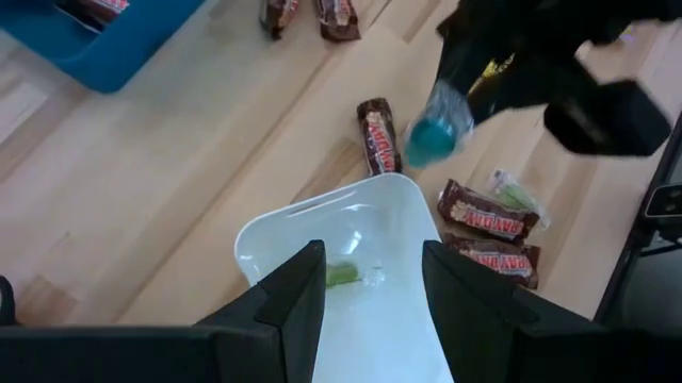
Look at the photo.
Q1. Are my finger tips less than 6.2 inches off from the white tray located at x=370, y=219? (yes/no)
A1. No

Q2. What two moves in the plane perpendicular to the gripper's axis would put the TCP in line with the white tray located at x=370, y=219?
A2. 0.5 inches to the right, 2.9 inches down

